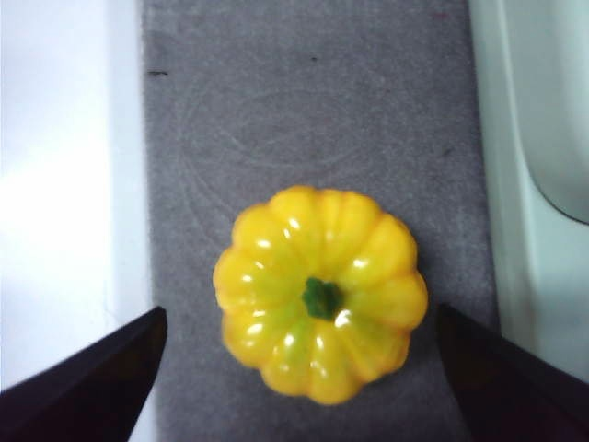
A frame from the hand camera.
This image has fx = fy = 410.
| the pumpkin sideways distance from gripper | 0.6 cm to the right |
